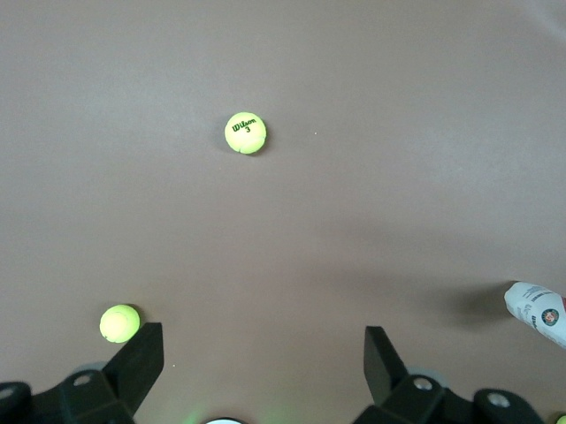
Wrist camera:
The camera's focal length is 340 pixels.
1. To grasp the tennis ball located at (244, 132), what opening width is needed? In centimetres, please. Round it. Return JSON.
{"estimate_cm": 7}
